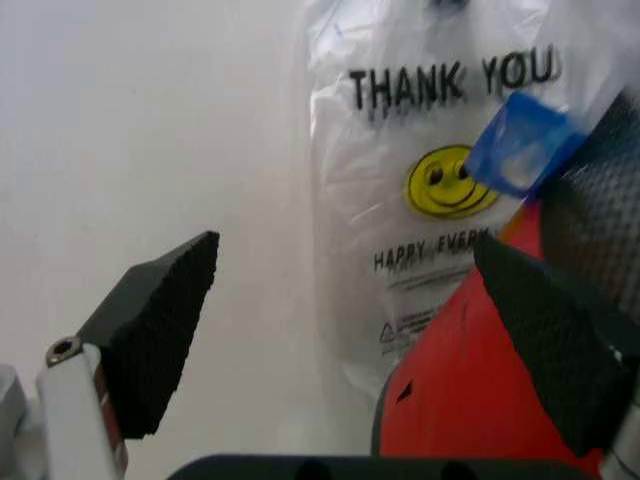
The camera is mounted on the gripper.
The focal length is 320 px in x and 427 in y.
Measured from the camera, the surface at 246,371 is 398mm away.
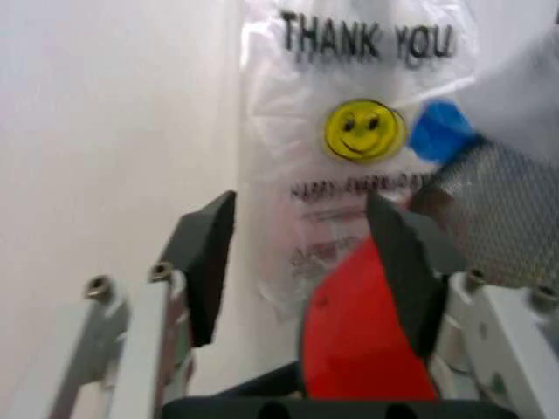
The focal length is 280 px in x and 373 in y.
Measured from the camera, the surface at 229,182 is 369mm away.
